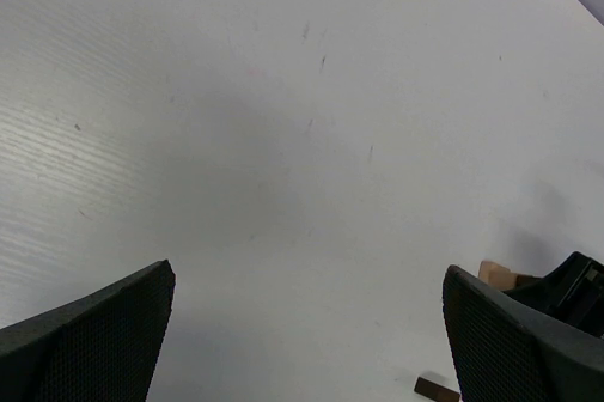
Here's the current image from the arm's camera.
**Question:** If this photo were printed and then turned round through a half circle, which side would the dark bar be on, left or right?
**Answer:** left

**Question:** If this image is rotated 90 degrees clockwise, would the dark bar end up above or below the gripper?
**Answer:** below

